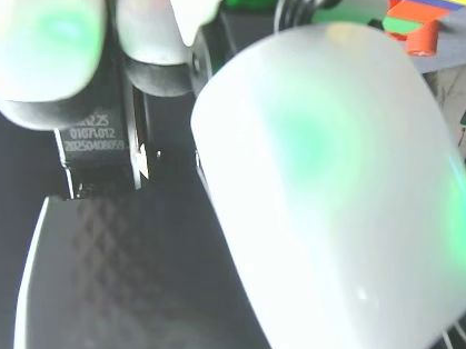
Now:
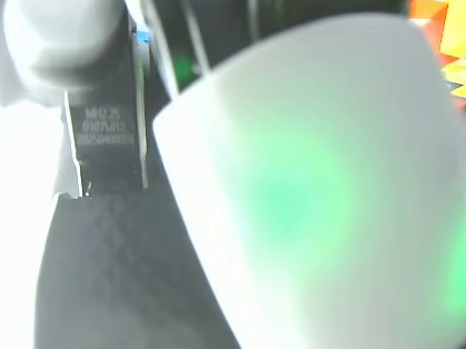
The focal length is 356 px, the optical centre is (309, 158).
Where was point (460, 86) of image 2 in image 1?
out of view
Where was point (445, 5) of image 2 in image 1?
out of view
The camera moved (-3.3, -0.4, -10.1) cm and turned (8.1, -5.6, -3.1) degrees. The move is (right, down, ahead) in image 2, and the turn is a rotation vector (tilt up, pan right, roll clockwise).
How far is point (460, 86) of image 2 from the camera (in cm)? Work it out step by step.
In image 1: out of view, so can't triangulate
Depth by eye ~ 27.4 cm
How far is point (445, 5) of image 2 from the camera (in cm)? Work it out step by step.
In image 1: out of view, so can't triangulate
Depth by eye ~ 21.6 cm
